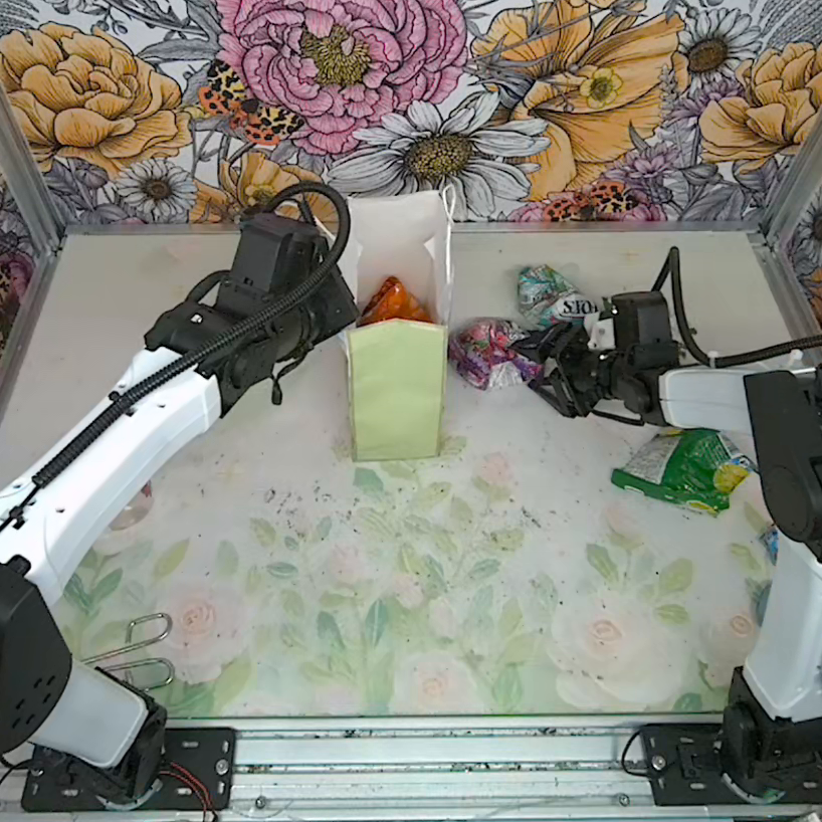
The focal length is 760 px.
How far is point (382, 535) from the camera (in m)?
0.913
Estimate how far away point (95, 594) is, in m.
0.869
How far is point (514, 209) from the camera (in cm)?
126.8
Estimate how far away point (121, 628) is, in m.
0.842
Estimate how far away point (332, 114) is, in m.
1.110
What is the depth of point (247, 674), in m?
0.816
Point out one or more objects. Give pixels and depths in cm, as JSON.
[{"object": "white green paper bag", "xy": [399, 369], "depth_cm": 81.0}, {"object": "orange corn chips bag", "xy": [392, 300], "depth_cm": 99.0}, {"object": "metal paper clip", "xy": [110, 657], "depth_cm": 82.6}, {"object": "aluminium front rail", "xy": [477, 774], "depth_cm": 76.9}]
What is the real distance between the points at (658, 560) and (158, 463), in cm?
63.3
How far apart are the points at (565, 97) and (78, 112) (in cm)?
70.3
